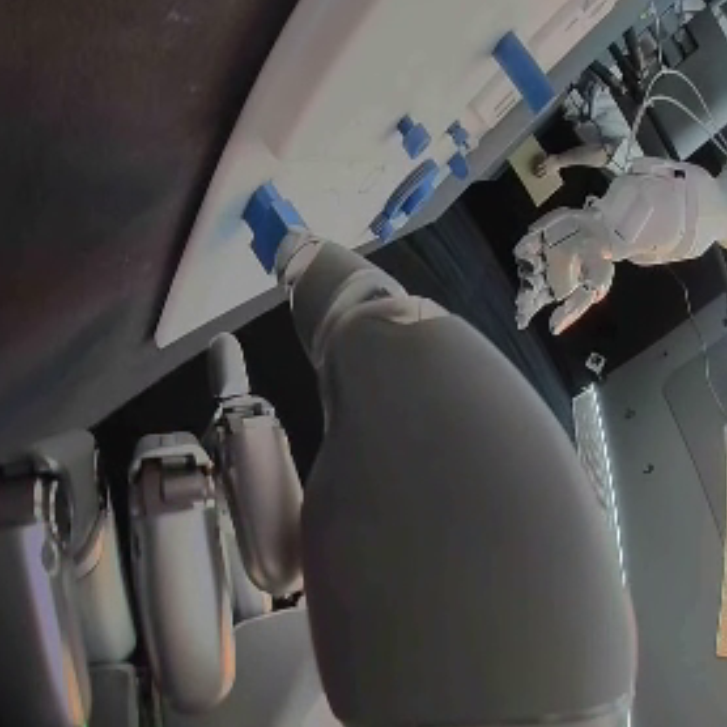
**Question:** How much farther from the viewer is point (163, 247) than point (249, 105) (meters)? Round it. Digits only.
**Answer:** 0.03

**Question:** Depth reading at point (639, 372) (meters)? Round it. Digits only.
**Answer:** 2.34

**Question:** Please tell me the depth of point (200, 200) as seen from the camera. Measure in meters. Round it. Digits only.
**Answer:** 0.12

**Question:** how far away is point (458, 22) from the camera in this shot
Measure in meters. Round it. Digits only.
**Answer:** 0.11

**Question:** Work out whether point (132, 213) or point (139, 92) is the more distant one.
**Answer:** point (132, 213)

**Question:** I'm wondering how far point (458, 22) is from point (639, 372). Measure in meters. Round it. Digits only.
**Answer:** 3.09

